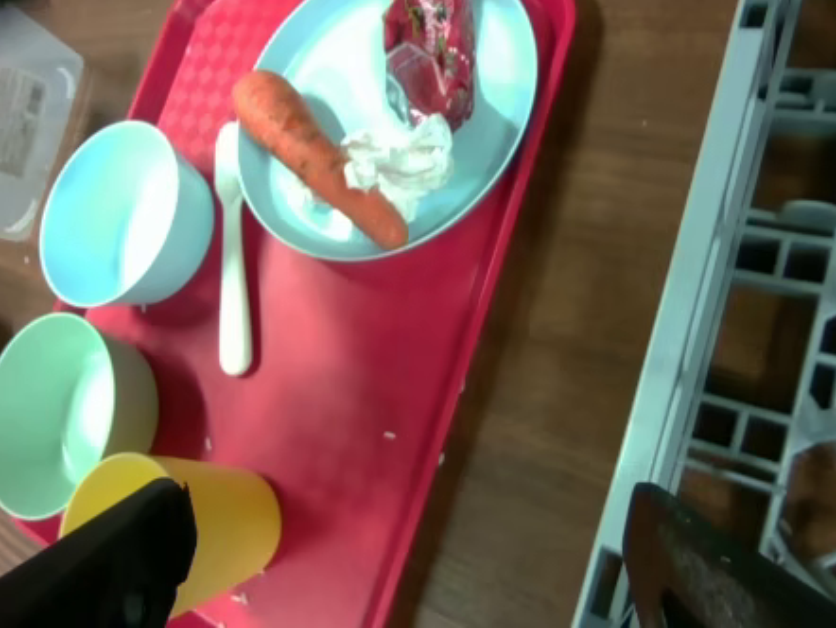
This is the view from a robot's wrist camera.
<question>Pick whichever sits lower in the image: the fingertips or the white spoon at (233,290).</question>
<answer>the fingertips</answer>
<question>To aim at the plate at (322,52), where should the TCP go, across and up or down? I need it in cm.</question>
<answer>5 centimetres to the left, then 4 centimetres up</answer>
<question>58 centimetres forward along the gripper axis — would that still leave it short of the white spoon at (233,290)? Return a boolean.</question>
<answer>false</answer>
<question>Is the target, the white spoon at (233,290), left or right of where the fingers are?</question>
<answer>left</answer>
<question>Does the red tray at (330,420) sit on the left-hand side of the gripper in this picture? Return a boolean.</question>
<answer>true</answer>
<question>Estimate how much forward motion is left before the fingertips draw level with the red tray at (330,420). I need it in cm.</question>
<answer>20 centimetres</answer>
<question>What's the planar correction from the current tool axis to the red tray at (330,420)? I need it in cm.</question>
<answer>4 centimetres to the left, then 13 centimetres down</answer>
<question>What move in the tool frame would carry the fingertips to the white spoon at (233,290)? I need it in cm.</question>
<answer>10 centimetres to the left, then 8 centimetres down, then 26 centimetres forward</answer>
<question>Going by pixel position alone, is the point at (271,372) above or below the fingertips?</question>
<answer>above</answer>
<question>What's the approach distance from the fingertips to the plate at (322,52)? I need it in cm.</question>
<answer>34 centimetres</answer>
